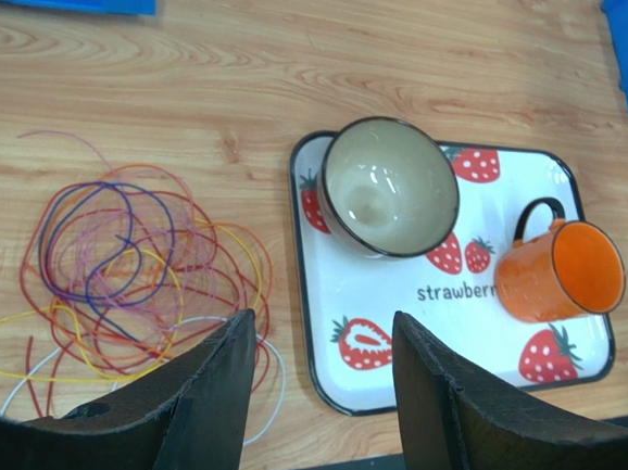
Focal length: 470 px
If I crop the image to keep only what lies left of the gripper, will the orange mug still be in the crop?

No

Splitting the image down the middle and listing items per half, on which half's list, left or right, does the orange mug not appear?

Left

